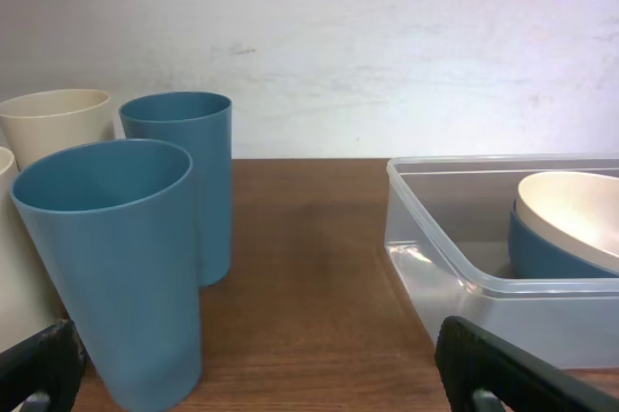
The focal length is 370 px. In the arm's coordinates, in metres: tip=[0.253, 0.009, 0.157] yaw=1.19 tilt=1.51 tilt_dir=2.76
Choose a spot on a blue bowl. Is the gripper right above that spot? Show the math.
Blue bowl: at (541, 261)
Going straight down, the gripper lands: below the picture
Offset right in the picture ≈ 0.230 m
Offset up in the picture ≈ 0.175 m
Picture right, in the arm's axes = (cos(yaw), sin(yaw)) = (cos(1.19), sin(1.19)) = (0.372, 0.928)
Picture up, in the arm's axes = (-sin(yaw), cos(yaw)) = (-0.928, 0.372)
Move = offset right × picture right + offset up × picture up = 0.230 × (0.372, 0.928) + 0.175 × (-0.928, 0.372) = (-0.077, 0.279) m
Goal = tip + move = (0.253, 0.009) + (-0.077, 0.279) = (0.176, 0.288) m
Distance to move = √((-0.077)² + 0.279²) = 0.289 m
Lined up (within 0.02 m)? 0.289 ≥ 0.02, so no
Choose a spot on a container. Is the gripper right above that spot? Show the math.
Container: at (558, 316)
Going straight down, the gripper lands: below the picture
Offset right in the picture ≈ 0.187 m
Offset up in the picture ≈ 0.101 m
Picture right, in the arm's axes = (cos(yaw), sin(yaw)) = (cos(1.19), sin(1.19)) = (0.372, 0.928)
Picture up, in the arm's axes = (-sin(yaw), cos(yaw)) = (-0.928, 0.372)
Move = offset right × picture right + offset up × picture up = 0.187 × (0.372, 0.928) + 0.101 × (-0.928, 0.372) = (-0.024, 0.211) m
Goal = tip + move = (0.253, 0.009) + (-0.024, 0.211) = (0.229, 0.220) m
Distance to move = √((-0.024)² + 0.211²) = 0.212 m
Lined up (within 0.02 m)? 0.212 ≥ 0.02, so no
